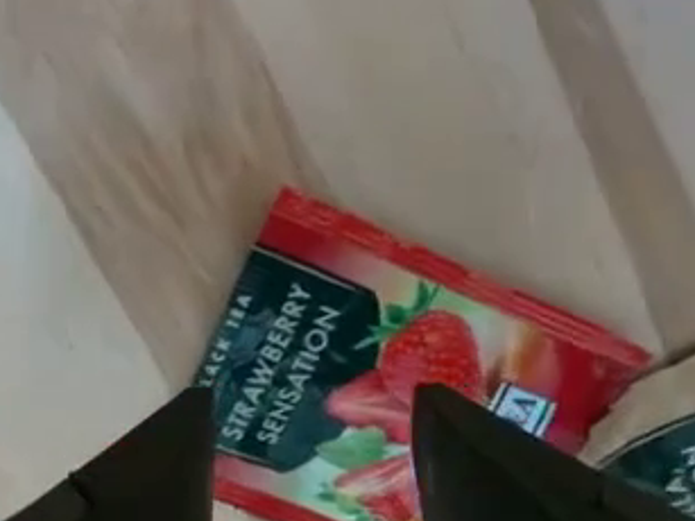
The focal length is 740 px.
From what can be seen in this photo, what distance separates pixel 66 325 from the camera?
0.14 metres

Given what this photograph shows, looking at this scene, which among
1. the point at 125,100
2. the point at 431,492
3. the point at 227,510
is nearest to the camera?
the point at 431,492

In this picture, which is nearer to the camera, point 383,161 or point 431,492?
point 431,492

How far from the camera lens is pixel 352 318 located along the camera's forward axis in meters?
0.14

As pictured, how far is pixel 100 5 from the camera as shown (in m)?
0.13

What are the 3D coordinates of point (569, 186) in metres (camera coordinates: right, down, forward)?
(0.040, -0.013, 0.141)

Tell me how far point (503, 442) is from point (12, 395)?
0.11 metres

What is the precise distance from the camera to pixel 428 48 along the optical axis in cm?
13.3

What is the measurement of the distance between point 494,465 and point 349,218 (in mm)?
68

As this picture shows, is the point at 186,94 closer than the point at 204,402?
No

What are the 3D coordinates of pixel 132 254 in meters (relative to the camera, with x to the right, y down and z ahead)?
(-0.042, -0.001, 0.139)

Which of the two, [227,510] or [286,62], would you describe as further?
[227,510]

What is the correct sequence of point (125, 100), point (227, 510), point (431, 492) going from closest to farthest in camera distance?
point (431, 492) < point (125, 100) < point (227, 510)

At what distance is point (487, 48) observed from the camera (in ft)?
0.44

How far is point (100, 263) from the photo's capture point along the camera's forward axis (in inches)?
5.48

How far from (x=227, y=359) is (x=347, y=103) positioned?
0.06 meters

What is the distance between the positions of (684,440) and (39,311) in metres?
0.13

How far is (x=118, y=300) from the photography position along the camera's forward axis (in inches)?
5.56

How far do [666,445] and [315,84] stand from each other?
99 millimetres

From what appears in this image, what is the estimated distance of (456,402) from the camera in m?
0.10

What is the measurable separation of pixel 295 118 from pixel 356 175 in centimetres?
1.5

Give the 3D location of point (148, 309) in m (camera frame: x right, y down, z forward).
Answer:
(-0.040, 0.010, 0.142)

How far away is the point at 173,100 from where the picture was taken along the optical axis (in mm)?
132
